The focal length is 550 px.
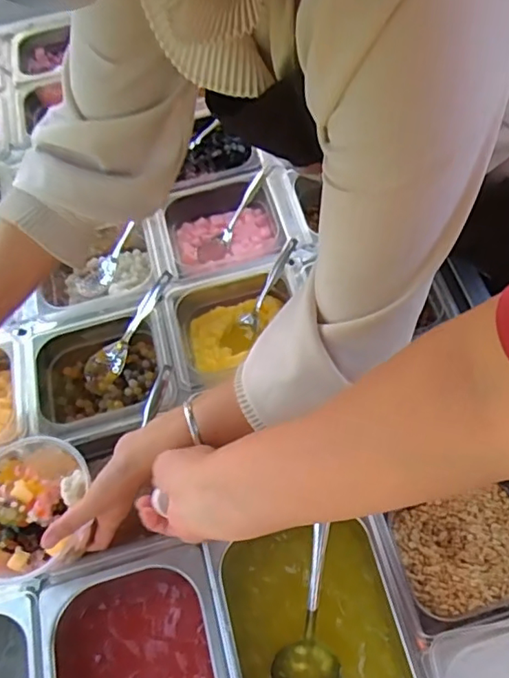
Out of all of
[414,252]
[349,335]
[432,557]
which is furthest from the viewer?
[432,557]

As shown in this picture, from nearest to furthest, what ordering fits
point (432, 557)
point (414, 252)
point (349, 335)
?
point (414, 252) → point (349, 335) → point (432, 557)

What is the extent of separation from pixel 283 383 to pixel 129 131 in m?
0.31

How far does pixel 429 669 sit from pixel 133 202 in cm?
56.2

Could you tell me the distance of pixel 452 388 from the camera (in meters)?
0.29

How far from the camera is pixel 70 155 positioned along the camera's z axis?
1.975ft

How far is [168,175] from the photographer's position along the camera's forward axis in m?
0.65

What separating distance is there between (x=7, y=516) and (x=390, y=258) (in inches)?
16.95

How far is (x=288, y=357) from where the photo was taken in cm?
45.2

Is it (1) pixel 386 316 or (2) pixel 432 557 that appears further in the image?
(2) pixel 432 557

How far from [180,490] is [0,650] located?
14.11 inches

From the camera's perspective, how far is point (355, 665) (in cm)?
49.4

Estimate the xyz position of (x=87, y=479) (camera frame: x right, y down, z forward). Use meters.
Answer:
(-0.162, 0.143, 0.546)

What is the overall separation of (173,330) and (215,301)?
78 mm

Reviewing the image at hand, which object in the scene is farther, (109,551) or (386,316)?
(109,551)

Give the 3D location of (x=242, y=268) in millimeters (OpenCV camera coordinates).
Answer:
(-11, -86, 761)

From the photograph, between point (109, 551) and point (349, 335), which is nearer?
point (349, 335)

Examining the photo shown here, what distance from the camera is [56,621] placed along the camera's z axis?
21.02 inches

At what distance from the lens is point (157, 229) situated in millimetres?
794

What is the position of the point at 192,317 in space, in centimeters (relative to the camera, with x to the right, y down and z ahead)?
(-8.0, -2.2, 77.1)

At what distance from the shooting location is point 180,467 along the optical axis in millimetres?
427

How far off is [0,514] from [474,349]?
0.47m

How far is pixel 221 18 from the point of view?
388 mm
